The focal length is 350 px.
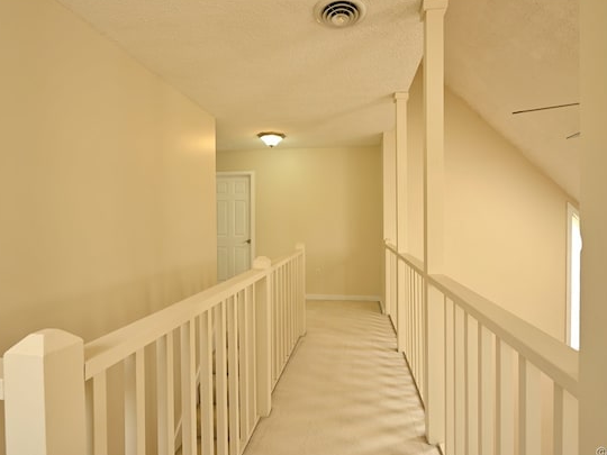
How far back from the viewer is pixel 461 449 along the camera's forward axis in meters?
1.48

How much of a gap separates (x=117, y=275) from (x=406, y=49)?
7.56 feet

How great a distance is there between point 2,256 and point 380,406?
2164 mm

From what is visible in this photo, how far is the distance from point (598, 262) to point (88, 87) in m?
2.25

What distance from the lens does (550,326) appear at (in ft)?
14.1

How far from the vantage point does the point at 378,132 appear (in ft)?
14.4

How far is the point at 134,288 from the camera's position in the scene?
2.26 metres

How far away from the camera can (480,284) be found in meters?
4.47

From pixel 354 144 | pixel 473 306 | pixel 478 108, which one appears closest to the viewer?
pixel 473 306

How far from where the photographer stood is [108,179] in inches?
80.4

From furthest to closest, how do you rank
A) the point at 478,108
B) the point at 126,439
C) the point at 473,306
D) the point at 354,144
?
1. the point at 354,144
2. the point at 478,108
3. the point at 473,306
4. the point at 126,439

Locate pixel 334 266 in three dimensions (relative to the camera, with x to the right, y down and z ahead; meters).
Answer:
(0.49, 0.61, 5.42)

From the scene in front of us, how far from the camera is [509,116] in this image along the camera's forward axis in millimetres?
3641

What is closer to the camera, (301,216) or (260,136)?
(260,136)

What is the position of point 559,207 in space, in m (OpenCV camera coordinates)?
(3.16, -0.25, 4.26)

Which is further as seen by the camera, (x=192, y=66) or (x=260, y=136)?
(x=260, y=136)

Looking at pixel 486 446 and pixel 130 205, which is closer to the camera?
pixel 486 446

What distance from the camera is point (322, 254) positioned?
5.46 m

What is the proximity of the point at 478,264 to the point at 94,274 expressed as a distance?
14.0ft

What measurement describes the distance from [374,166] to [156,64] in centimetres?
360

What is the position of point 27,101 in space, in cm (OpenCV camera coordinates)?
(-120, -55, 152)

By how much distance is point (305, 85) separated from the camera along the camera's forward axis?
2.82 m

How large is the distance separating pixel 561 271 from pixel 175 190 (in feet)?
14.9
